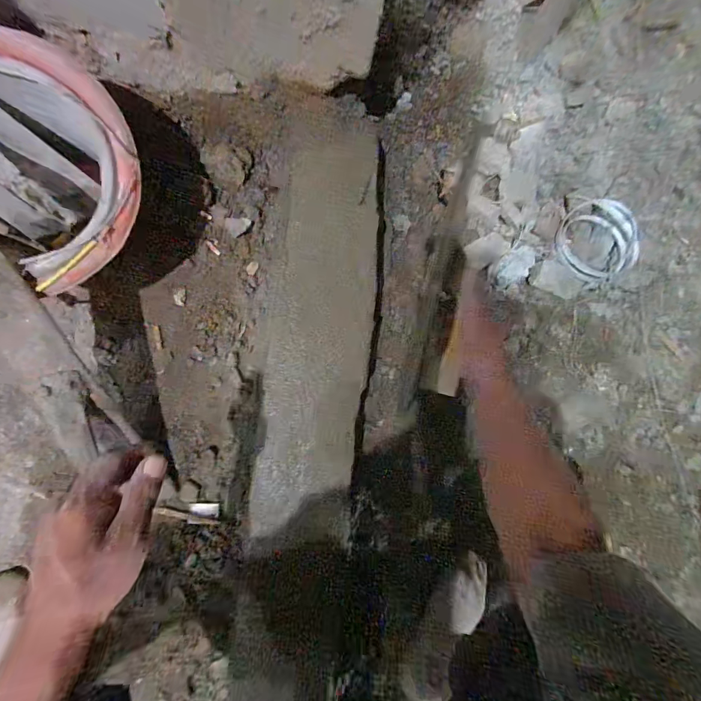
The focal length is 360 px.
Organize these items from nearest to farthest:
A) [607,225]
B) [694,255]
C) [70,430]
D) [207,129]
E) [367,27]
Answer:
[367,27]
[70,430]
[207,129]
[607,225]
[694,255]

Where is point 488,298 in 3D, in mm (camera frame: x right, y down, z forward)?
(249, -93, 656)

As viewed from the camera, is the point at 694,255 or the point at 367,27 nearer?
the point at 367,27

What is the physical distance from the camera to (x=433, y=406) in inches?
25.35

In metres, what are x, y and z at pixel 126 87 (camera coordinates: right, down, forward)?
(-0.331, -0.390, 0.540)

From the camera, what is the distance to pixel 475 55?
27.12 inches

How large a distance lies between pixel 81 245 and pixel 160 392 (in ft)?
0.87

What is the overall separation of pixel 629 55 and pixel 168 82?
86.8cm

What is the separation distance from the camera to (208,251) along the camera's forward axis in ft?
2.07

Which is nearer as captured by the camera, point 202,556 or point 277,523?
point 277,523

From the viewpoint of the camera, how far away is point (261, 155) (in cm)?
63.0

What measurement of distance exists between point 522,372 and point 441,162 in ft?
1.38

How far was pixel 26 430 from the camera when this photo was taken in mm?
570

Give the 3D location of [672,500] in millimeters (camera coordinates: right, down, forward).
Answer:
(613, 285, 695)

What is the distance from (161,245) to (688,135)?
1064mm

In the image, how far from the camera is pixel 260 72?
0.50m

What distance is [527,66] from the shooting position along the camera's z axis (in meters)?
0.69

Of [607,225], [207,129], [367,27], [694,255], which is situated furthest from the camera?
[694,255]

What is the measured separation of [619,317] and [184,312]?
81.3cm

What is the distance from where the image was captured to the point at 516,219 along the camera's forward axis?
66.6 cm

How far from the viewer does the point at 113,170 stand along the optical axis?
0.44m

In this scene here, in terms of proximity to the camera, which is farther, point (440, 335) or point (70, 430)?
point (440, 335)

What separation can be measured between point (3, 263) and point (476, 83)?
0.80 metres
